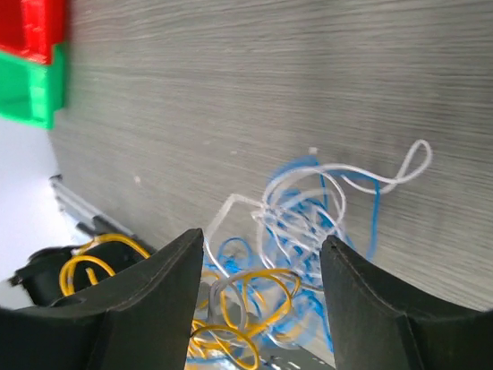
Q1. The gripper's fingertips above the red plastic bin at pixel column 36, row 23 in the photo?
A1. No.

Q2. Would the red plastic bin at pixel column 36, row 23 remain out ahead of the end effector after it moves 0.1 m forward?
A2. yes

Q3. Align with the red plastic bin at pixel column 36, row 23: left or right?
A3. Should be left.

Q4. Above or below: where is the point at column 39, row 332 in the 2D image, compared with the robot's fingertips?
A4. In the 2D image, the point at column 39, row 332 is below the robot's fingertips.

